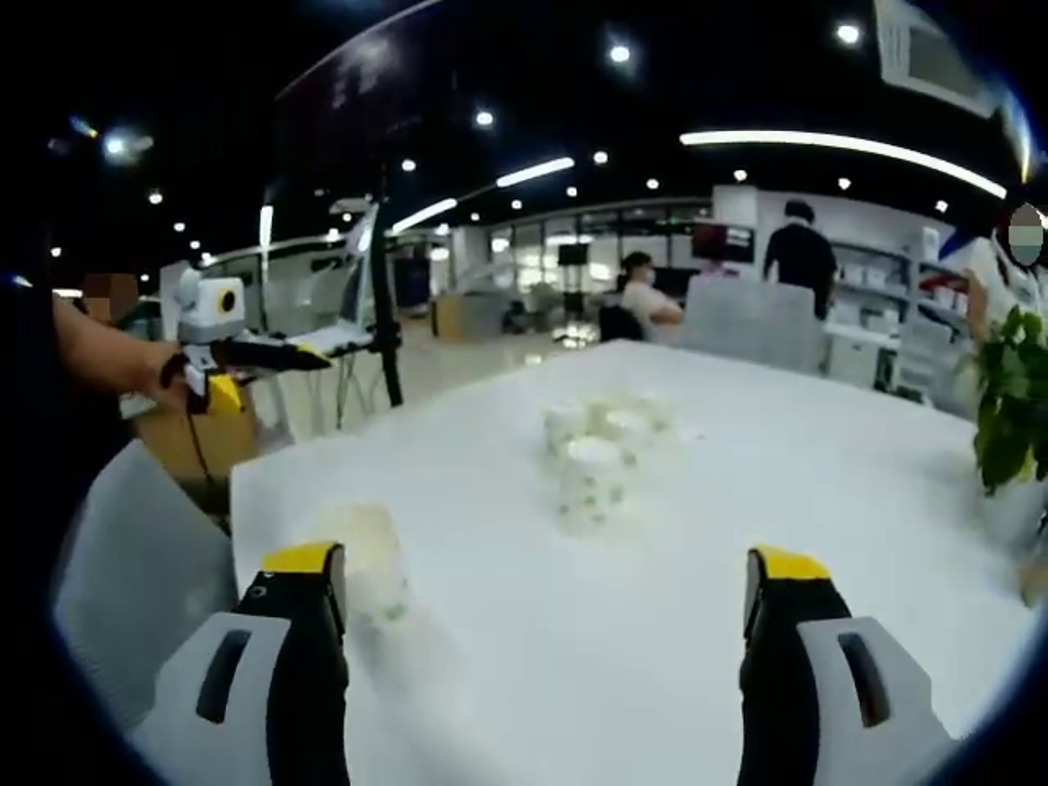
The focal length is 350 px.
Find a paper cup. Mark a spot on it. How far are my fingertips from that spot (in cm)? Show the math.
Where the fingertips would meet: pixel (569, 539), depth: about 12.8 cm
Paper cup: pixel (595, 474), depth: about 28.7 cm
Forward = object depth - fingertip depth = 28.7 - 12.8 = 15.9 cm
Right of the fingertips: about 3.5 cm
Down from the fingertips: about 0.9 cm
Straight-line distance = sqrt(forward^2 + right^2 + down^2) = sqrt(15.9^2 + 3.5^2 + 0.9^2) = 16.3 cm
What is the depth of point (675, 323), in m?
2.145
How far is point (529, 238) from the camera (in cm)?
548.5
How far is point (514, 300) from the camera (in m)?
5.558
